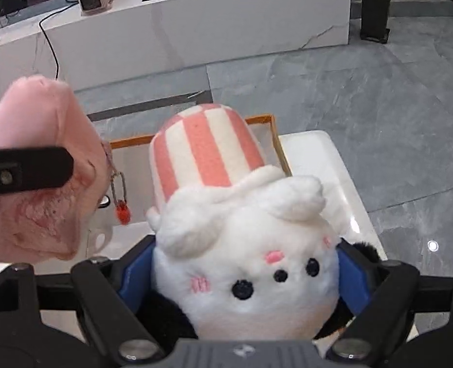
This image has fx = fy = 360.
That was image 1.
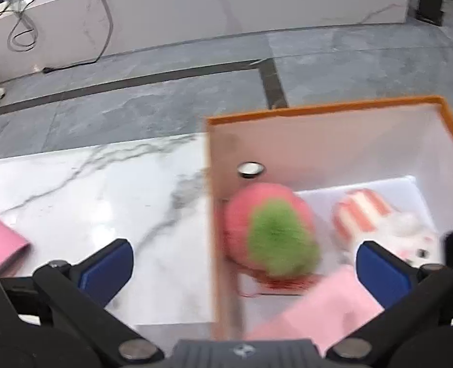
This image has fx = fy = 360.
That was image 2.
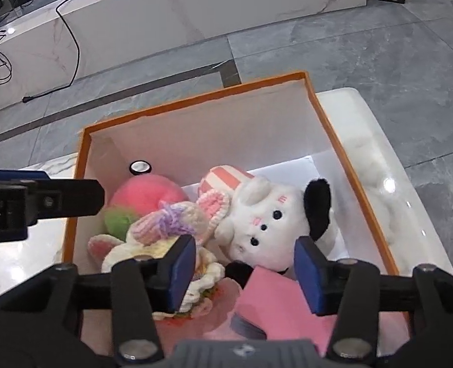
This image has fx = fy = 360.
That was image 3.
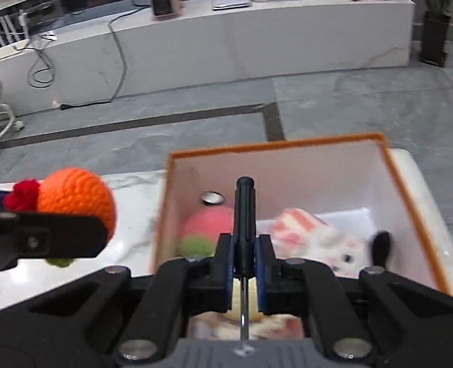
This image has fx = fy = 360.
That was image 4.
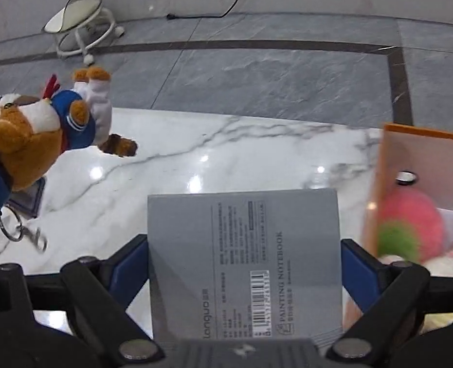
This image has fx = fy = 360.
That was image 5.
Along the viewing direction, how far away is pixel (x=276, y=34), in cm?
roughly 124.1 cm
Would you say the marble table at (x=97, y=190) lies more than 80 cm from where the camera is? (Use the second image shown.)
no
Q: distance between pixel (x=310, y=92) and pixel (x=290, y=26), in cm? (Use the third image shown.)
roughly 118.4 cm
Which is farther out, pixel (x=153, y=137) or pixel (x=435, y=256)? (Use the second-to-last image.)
pixel (x=153, y=137)
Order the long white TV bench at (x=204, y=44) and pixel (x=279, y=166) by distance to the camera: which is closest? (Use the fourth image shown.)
pixel (x=279, y=166)
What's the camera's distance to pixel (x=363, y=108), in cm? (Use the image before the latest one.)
roughly 123.0 cm
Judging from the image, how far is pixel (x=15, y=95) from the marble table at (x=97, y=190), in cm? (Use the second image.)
roughly 123.1 cm
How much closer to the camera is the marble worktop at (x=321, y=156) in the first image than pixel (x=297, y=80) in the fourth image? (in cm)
98.2 cm
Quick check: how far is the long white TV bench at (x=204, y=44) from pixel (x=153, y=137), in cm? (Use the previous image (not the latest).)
roughly 42.7 cm
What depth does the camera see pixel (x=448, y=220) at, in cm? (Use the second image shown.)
roughly 29.8 cm
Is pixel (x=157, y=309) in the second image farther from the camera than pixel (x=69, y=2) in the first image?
no
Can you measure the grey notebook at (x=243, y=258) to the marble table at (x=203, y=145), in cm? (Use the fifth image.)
roughly 33.3 cm
